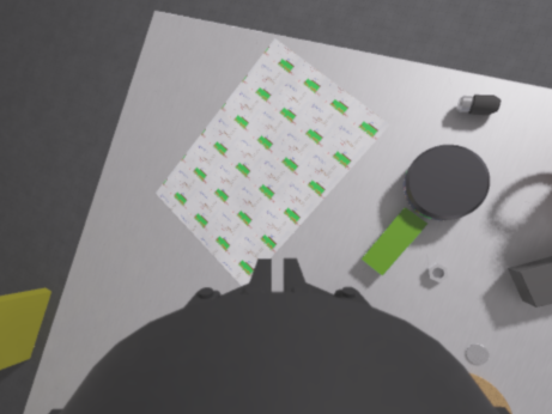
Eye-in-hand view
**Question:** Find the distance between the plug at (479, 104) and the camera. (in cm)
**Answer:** 34.8

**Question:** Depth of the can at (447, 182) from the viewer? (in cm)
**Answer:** 34.0

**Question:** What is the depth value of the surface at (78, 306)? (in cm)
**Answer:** 53.0

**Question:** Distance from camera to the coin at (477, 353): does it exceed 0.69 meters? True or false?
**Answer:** False.

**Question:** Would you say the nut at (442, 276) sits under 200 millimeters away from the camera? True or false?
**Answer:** False.

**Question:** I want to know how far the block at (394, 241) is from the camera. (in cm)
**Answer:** 36.7

